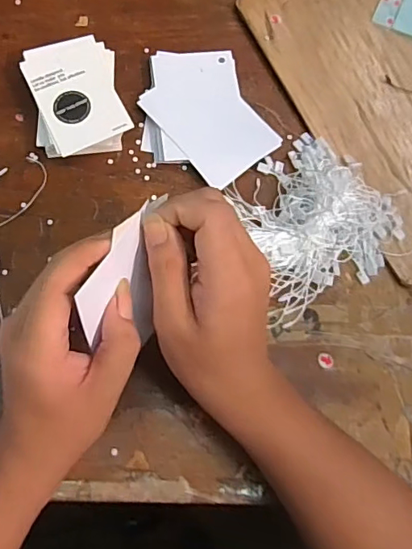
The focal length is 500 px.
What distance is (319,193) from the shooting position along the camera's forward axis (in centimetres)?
39.6

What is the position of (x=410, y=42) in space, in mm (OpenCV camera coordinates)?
(179, -211, 458)

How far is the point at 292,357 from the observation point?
39.0cm

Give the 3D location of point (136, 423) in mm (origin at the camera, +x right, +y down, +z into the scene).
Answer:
(-51, 96, 361)

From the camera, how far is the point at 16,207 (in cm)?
36.8

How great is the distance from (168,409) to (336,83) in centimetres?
29.9

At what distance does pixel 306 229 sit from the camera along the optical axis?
395mm

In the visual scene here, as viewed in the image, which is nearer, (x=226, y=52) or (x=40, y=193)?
(x=40, y=193)

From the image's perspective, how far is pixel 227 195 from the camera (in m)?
0.401

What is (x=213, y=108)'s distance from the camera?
40.5 cm

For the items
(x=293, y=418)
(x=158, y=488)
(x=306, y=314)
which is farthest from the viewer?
(x=306, y=314)

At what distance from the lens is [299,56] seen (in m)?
0.436

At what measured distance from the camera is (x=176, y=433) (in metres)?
0.367

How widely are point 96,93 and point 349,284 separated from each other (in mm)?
242

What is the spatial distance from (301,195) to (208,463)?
7.95 inches

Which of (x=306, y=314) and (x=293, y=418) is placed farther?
(x=306, y=314)

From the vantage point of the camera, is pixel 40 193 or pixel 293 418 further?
pixel 40 193

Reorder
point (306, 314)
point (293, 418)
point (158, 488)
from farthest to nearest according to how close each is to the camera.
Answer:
point (306, 314), point (158, 488), point (293, 418)

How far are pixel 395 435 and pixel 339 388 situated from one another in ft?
0.146

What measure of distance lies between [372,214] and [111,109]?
214mm

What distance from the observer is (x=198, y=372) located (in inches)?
11.38

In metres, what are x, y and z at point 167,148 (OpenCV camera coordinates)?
(-0.032, -0.102, 0.390)

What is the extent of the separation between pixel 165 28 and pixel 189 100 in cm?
8.4
